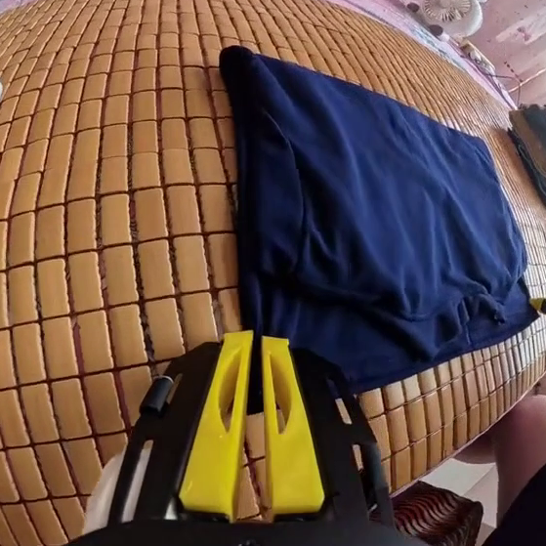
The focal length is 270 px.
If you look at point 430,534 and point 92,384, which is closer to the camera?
point 92,384

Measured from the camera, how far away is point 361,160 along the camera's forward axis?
0.26 meters

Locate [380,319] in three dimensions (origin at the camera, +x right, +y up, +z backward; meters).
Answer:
(0.086, -0.035, -0.209)

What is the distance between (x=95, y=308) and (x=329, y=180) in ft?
0.65

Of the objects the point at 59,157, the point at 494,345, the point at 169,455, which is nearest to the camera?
the point at 169,455

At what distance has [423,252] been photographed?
0.25 metres

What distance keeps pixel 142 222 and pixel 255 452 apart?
6.81 inches

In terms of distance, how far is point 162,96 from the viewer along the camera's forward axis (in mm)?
217

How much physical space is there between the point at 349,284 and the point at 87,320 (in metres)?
0.18

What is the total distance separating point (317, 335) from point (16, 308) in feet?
0.69

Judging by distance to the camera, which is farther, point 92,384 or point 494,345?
point 494,345

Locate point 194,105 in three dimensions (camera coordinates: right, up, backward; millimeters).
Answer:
(-67, 155, -225)

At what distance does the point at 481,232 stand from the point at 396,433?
0.28m

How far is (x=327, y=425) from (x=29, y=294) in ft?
0.63

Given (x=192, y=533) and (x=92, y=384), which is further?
(x=92, y=384)

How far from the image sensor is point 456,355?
0.24 m

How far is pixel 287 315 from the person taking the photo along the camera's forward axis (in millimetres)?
185

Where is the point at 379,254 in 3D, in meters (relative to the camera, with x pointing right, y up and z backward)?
(0.087, 0.018, -0.220)

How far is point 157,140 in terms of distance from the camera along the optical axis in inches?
7.95

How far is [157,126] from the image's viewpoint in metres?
0.21

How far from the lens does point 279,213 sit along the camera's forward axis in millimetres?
198

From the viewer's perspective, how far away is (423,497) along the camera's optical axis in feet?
1.01

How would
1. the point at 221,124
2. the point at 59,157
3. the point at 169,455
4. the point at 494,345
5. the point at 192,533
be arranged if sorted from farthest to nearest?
the point at 494,345 → the point at 221,124 → the point at 59,157 → the point at 169,455 → the point at 192,533
